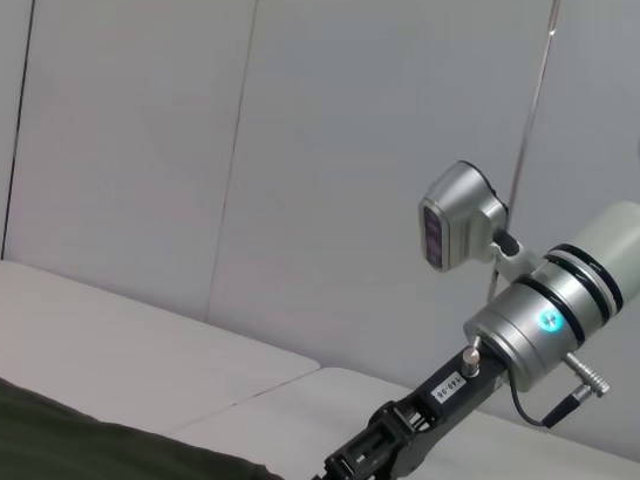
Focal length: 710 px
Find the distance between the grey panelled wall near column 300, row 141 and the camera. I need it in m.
Approx. 0.948 metres

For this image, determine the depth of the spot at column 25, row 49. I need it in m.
Approx. 1.128 metres

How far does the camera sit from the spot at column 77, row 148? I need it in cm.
Approx. 110.6 centimetres

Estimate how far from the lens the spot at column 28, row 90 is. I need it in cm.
Approx. 113.4 centimetres

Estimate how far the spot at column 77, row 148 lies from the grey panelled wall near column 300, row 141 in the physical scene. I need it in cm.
Approx. 38.1 centimetres

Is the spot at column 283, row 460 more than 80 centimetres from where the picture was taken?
No

